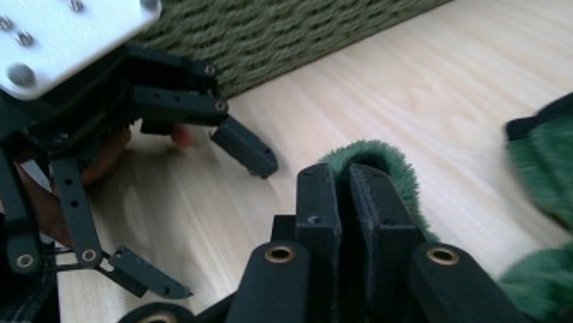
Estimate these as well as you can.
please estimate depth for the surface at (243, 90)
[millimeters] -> 290 millimeters
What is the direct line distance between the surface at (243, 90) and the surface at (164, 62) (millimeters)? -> 93 millimeters
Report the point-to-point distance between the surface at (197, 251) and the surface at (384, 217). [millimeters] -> 155 millimeters
